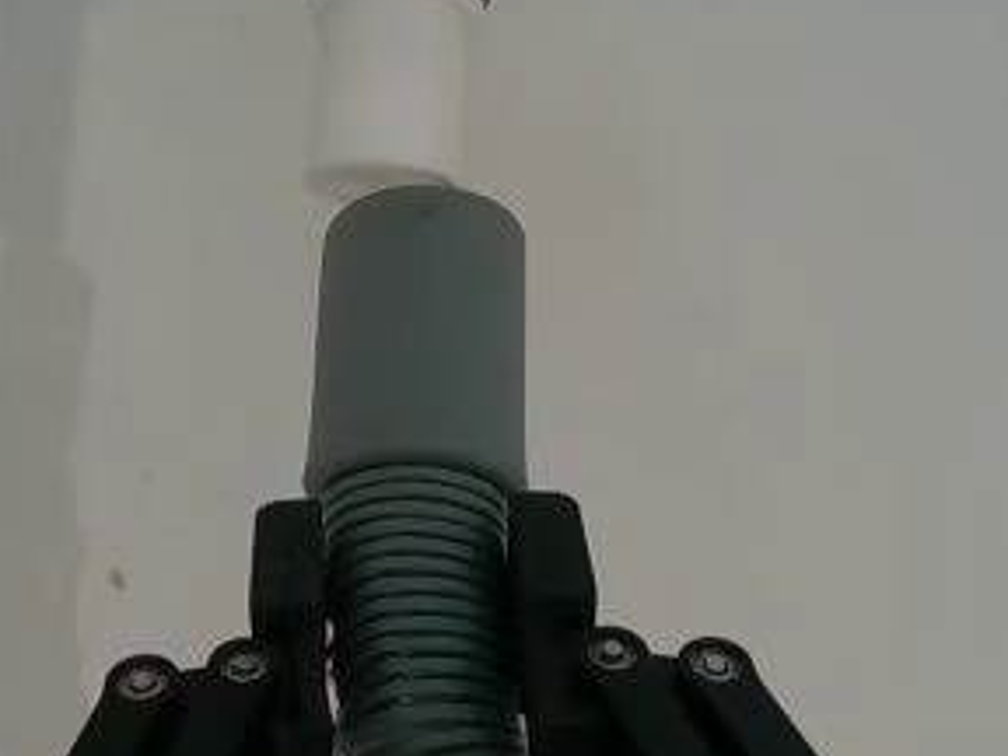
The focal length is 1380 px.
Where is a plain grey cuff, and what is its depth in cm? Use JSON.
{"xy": [418, 334], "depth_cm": 16.4}
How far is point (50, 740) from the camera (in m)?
0.253
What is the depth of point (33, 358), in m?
0.269
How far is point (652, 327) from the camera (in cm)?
38.1
